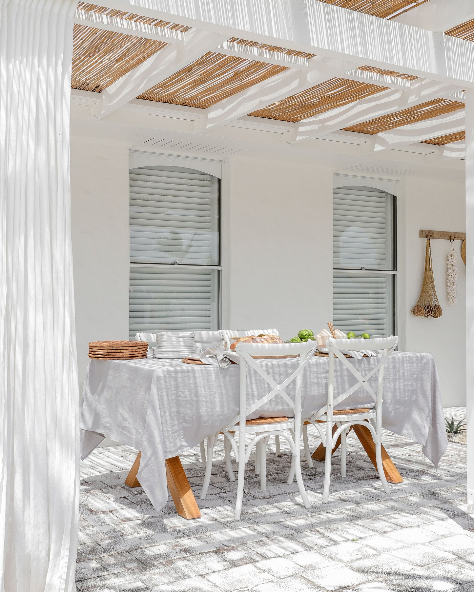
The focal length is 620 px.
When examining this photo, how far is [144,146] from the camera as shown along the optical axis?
530 cm

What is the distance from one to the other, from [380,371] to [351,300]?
9.78ft

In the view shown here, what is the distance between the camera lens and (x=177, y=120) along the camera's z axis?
16.0ft

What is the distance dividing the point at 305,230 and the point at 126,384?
3241mm

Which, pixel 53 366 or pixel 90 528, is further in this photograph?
pixel 90 528

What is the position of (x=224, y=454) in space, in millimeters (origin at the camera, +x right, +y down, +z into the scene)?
(-85, 1115, 4352)

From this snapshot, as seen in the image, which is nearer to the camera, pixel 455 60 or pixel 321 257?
pixel 455 60

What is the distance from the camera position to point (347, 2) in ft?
10.1

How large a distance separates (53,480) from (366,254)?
5.12 meters

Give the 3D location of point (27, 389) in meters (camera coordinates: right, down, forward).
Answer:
(-0.70, 0.31, 2.06)

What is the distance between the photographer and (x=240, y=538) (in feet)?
9.61

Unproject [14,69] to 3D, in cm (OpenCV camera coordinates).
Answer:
(-75, -77, 209)

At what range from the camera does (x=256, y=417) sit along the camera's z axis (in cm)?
339

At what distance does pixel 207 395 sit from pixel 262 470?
75 centimetres

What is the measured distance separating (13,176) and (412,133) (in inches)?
159

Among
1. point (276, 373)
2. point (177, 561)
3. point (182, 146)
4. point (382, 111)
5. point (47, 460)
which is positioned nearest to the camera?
point (47, 460)

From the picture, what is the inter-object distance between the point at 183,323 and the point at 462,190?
3660 mm

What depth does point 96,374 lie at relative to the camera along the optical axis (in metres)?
3.66

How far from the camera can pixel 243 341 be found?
3520 millimetres

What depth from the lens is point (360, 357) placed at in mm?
3676

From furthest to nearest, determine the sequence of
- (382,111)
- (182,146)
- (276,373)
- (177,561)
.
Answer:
(182,146) > (382,111) > (276,373) > (177,561)

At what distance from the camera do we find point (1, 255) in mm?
2025
